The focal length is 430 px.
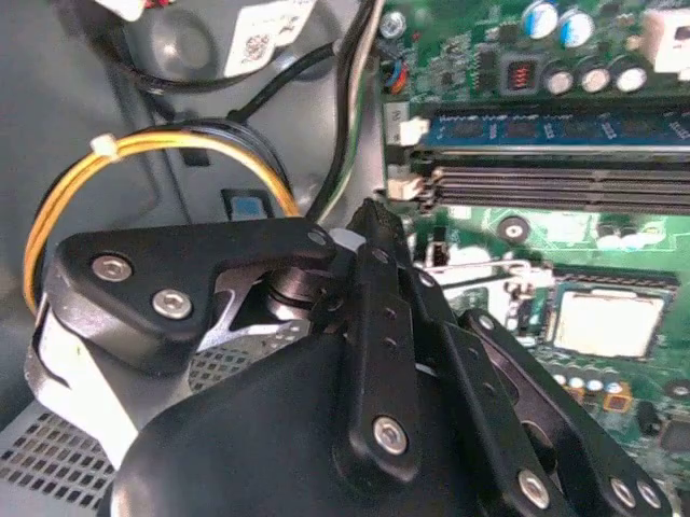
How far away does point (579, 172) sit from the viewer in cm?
13.9

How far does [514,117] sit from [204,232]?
10.0cm

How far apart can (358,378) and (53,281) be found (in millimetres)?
53

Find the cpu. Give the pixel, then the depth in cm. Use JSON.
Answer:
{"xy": [606, 324], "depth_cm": 16.6}

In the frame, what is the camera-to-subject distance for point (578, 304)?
165 mm

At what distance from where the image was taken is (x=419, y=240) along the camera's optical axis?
0.178 meters

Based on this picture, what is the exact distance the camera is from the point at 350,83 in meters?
0.144

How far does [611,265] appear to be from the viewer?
160 mm

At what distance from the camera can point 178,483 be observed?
52mm

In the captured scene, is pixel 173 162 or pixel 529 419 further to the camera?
pixel 173 162

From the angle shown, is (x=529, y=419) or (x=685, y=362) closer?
(x=529, y=419)

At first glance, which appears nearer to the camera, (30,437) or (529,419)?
(529,419)

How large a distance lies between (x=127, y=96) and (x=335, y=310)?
138mm

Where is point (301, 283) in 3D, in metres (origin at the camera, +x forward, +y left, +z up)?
(0.113, 0.011, -0.008)

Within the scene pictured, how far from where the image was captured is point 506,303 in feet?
0.593

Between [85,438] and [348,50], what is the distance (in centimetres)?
14.2

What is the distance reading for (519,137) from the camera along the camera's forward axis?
0.118 meters

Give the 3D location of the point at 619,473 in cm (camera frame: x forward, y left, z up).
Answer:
(8.5, -5.6, -4.4)
